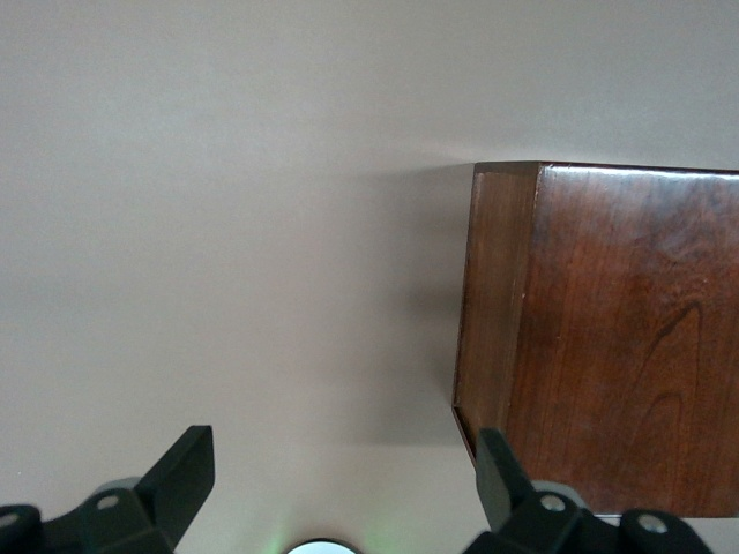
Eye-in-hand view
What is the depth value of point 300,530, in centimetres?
70.1 cm
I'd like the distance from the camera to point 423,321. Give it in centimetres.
62.2 cm
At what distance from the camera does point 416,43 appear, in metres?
0.535 m
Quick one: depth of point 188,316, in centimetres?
61.1 cm
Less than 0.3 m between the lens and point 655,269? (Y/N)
N
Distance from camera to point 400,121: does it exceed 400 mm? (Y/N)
Y
